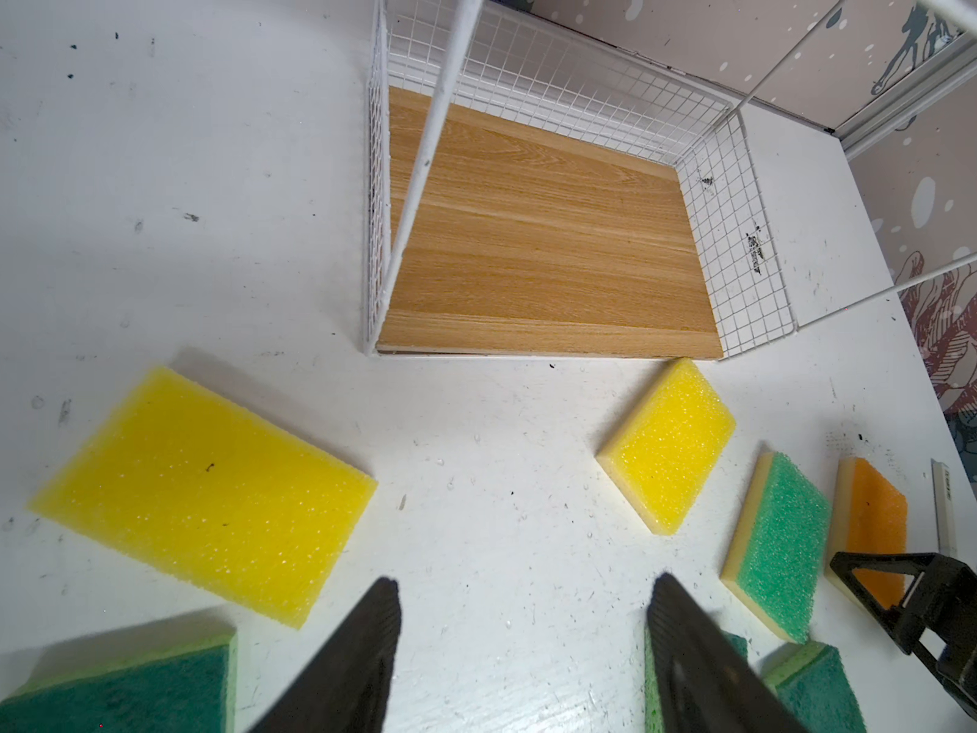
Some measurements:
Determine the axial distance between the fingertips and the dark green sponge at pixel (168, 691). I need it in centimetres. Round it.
Still 3cm.
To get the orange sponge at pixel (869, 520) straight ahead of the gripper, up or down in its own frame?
It's down in the gripper's frame.
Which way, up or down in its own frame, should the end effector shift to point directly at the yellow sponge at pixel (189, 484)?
Move the gripper down.
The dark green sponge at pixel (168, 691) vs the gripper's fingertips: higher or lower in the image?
The dark green sponge at pixel (168, 691) is lower in the image.
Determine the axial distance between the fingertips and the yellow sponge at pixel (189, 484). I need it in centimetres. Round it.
Still 8cm.
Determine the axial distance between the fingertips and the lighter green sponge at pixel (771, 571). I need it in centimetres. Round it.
Still 14cm.
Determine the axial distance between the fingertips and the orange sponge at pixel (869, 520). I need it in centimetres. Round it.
Still 20cm.
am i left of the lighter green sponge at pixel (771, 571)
Yep.
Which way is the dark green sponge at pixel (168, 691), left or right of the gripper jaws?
Left!
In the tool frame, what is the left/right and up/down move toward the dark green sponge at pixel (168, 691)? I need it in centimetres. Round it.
Move 14cm left and 10cm down.
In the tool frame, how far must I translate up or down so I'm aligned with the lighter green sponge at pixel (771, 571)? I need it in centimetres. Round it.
The gripper should go 18cm down.
